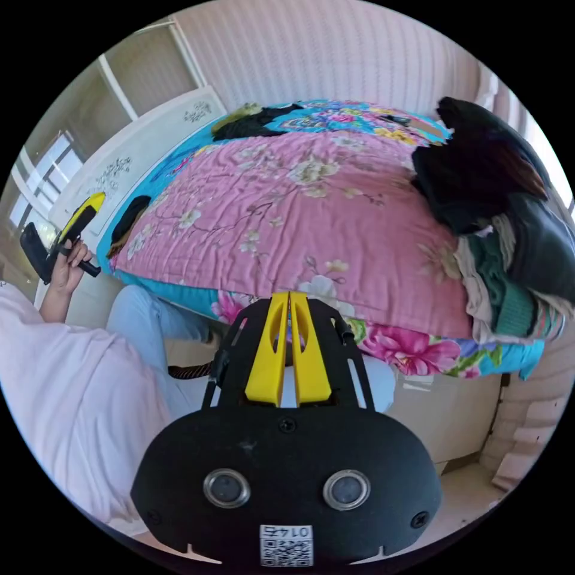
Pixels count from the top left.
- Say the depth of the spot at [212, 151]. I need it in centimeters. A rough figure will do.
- 69 cm.
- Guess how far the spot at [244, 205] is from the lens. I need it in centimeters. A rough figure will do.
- 46 cm.
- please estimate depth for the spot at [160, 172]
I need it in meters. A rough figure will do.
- 0.84 m.
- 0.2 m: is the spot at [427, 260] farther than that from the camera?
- Yes.
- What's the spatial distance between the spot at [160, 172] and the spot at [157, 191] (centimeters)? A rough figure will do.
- 41 cm.
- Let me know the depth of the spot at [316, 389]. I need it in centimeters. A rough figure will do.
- 6 cm.
